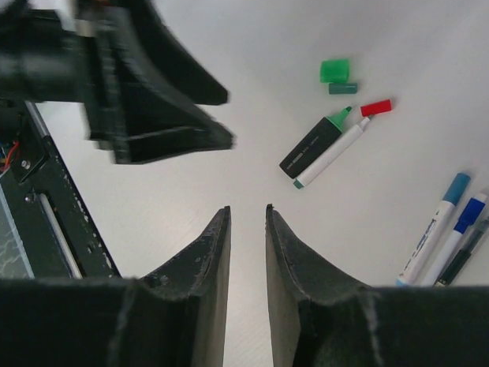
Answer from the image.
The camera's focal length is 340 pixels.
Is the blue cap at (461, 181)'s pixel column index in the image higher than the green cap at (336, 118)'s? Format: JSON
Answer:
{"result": "yes"}
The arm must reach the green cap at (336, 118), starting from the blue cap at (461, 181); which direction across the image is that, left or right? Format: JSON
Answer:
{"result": "left"}
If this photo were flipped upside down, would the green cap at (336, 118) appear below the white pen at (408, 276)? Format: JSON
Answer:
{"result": "yes"}
